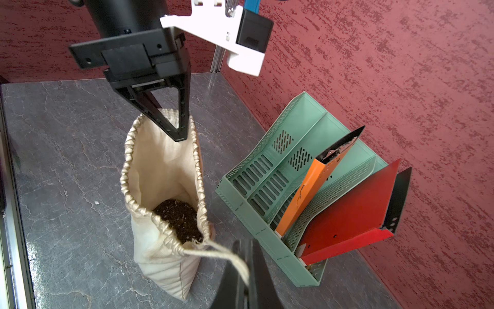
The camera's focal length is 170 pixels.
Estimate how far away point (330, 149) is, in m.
0.324
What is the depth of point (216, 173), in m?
0.556
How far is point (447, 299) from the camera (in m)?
0.474
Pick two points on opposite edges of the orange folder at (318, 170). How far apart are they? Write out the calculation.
Real span: about 24.3 cm
Endpoints: (276, 226), (347, 134)
Span in the image = sqrt((347 - 276)^2 + (226 - 134)^2) = 116 px
